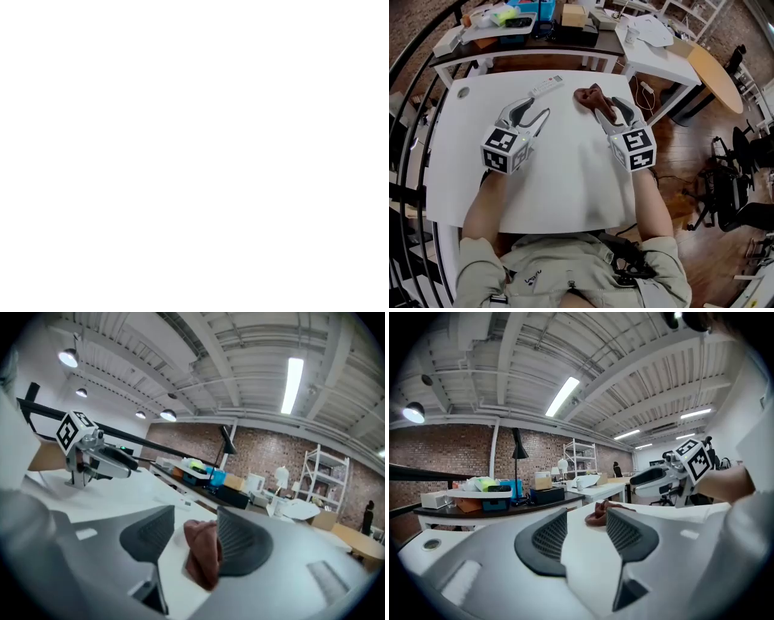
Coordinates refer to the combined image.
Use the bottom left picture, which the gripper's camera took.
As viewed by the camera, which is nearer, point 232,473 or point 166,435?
point 232,473

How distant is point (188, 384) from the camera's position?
7.661 feet

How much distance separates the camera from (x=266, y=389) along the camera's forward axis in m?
1.45

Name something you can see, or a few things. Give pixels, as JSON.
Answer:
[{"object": "cloth", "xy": [203, 553]}]

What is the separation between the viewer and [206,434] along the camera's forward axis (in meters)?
3.28

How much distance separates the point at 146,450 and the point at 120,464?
20.408 ft

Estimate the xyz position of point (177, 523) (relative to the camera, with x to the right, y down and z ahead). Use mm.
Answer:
(-43, 160, 241)

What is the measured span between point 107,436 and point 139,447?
6.870 feet

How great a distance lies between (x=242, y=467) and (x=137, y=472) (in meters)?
2.57

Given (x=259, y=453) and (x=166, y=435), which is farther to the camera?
(x=166, y=435)

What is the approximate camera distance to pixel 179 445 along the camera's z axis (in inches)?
157.03

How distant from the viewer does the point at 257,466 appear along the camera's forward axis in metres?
2.21

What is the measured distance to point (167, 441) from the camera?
4508 millimetres

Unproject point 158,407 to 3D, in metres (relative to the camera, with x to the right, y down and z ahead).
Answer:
(-1.732, -2.927, 4.136)

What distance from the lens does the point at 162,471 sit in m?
0.91

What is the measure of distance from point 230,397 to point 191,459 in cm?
259.6

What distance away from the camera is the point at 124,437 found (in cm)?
82.8

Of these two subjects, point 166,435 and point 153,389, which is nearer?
point 153,389
